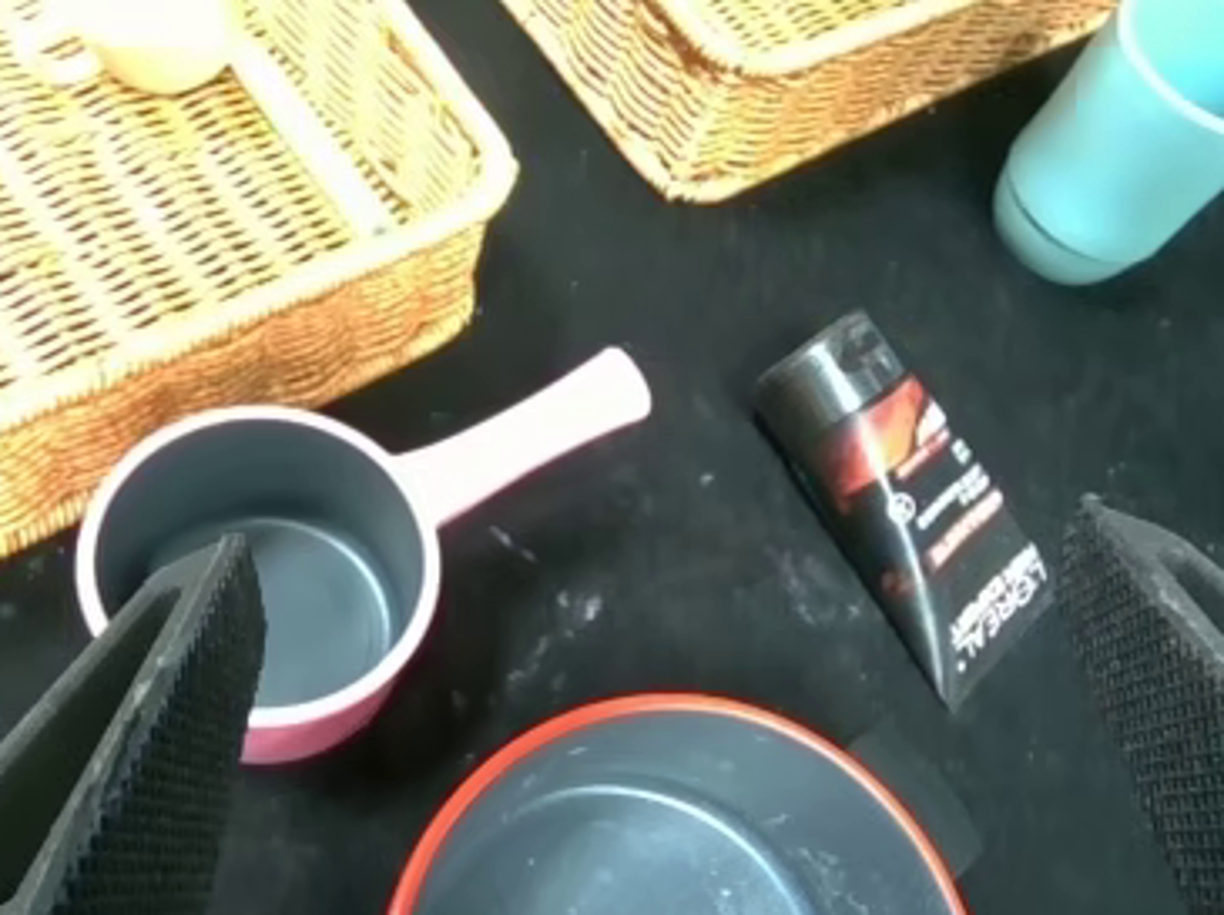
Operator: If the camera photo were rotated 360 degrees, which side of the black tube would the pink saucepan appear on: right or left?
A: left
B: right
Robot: A
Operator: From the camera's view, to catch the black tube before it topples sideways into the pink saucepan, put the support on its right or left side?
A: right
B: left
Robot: B
